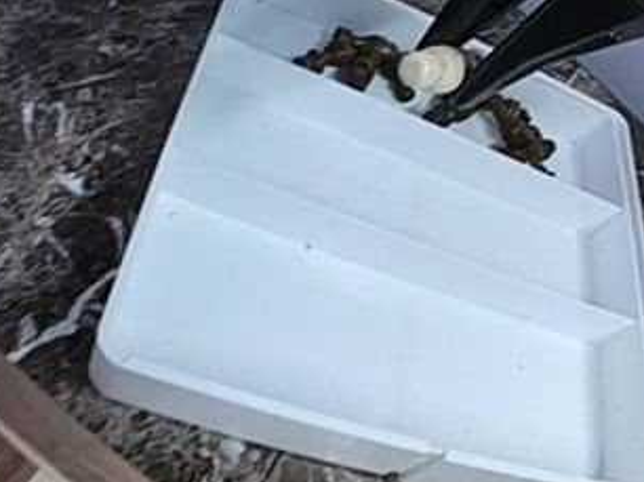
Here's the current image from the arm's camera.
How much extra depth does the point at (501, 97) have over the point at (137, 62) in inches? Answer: about 2.8 inches
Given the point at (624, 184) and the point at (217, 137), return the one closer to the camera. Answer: the point at (217, 137)
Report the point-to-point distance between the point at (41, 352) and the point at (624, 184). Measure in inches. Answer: about 13.7 inches
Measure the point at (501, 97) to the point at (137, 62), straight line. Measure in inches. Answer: about 8.9 inches
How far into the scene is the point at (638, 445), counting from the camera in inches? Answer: about 13.2 inches
